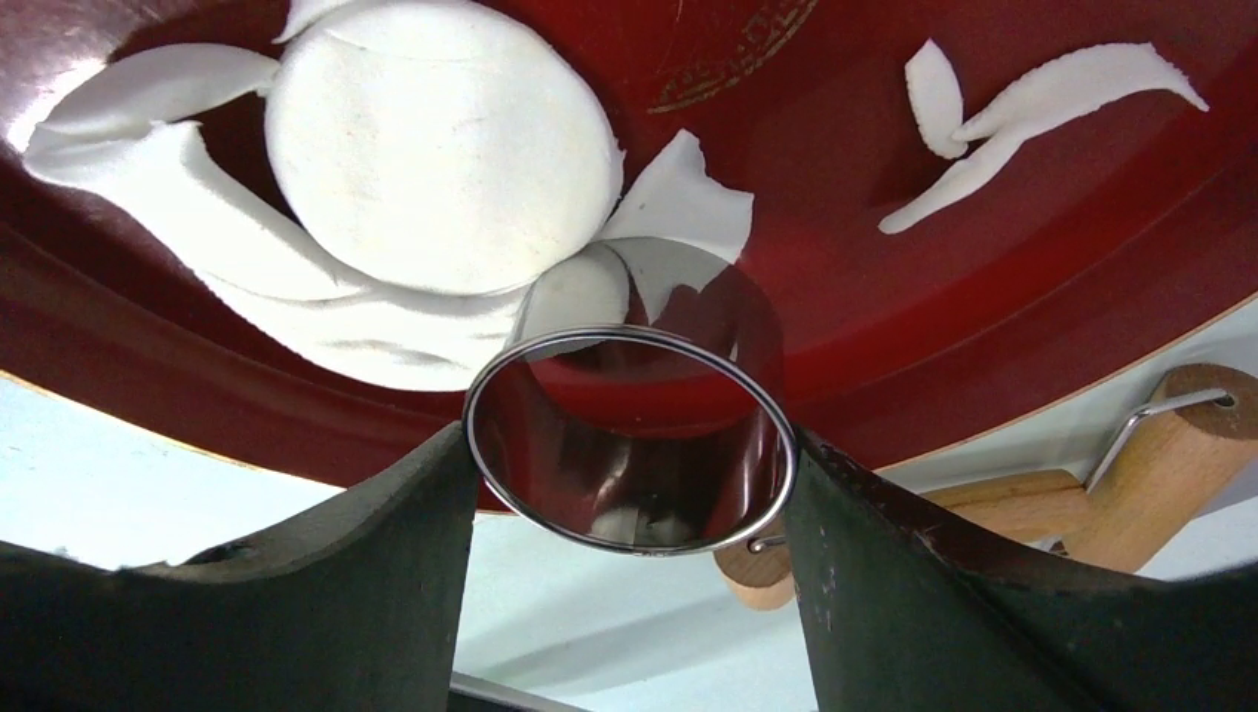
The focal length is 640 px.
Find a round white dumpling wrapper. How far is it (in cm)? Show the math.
Location: (442, 149)
Opposite edges: (269, 147), (616, 147)
Size in pixels = 616 - 269 = 347 px
Actual size ≈ 6.6 cm
Distance from the camera = focal length * actual size / size in pixels = 640 * 6.6 / 347 = 12.2 cm
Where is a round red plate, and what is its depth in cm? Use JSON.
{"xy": [959, 319], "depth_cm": 17.0}
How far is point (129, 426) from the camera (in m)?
0.14
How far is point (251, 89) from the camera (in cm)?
10.7
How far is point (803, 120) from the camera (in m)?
0.13
